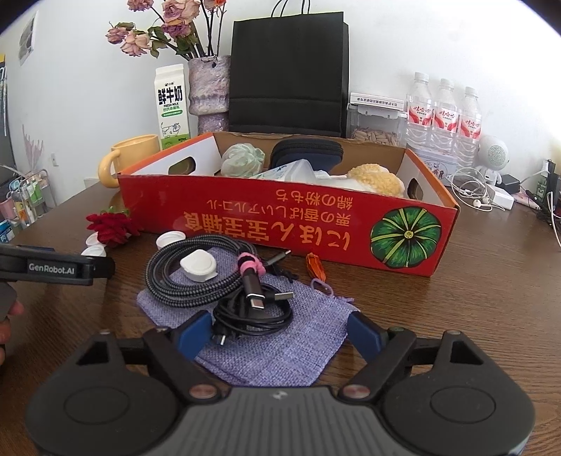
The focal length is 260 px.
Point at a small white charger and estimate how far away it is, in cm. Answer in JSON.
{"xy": [198, 268], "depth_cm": 19.4}
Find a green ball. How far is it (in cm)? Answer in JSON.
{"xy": [242, 161], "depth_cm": 36.9}
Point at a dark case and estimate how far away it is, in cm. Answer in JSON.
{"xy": [309, 153], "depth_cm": 23.2}
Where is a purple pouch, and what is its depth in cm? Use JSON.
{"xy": [281, 347], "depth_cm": 15.0}
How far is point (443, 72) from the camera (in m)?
0.397
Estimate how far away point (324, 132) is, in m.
0.484
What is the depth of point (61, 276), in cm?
13.7
